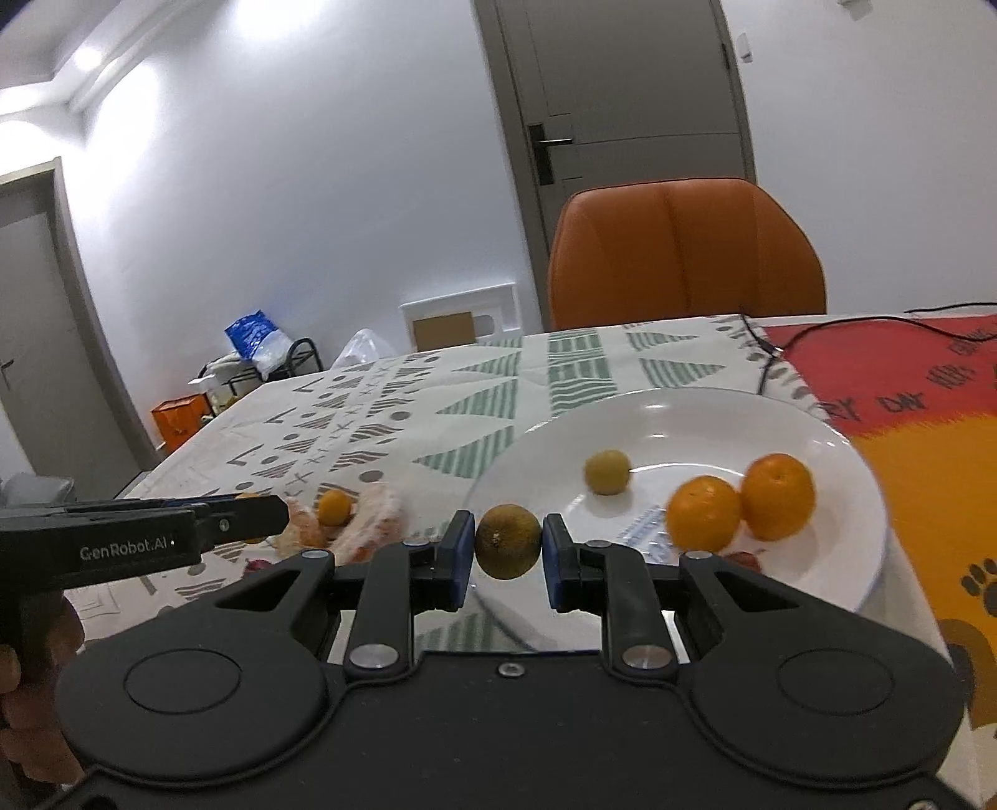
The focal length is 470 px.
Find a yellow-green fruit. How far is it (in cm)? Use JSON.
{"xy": [506, 541], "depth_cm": 12.5}
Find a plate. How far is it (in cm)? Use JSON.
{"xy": [677, 434], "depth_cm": 27.7}
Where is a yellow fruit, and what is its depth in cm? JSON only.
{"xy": [334, 510], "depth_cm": 29.2}
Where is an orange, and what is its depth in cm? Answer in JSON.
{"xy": [777, 488], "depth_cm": 18.9}
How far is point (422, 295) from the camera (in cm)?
177.7
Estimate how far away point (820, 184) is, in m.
0.95
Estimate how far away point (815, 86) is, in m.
0.78
